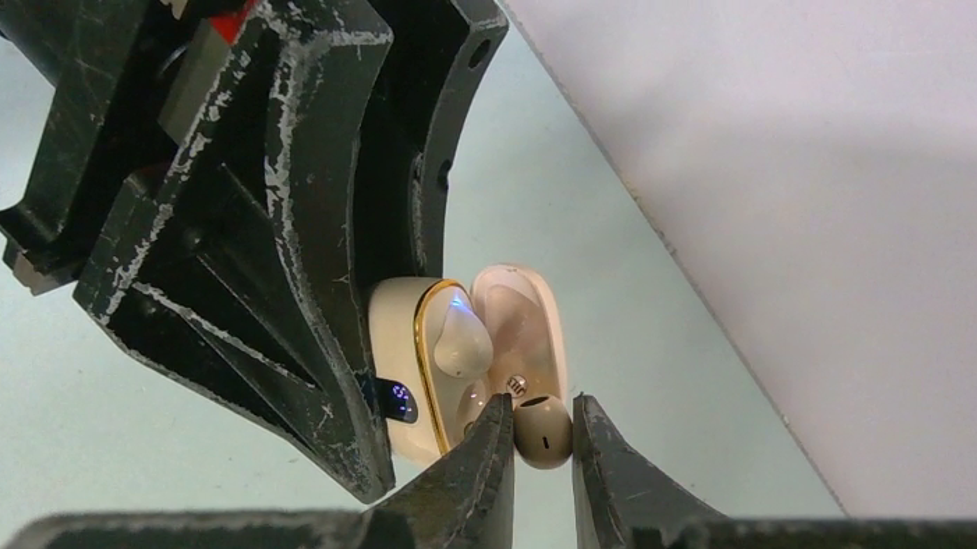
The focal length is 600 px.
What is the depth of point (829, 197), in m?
0.603
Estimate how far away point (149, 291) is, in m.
0.129
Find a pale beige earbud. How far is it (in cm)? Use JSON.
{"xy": [540, 414], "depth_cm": 14.4}
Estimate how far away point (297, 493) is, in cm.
43.8
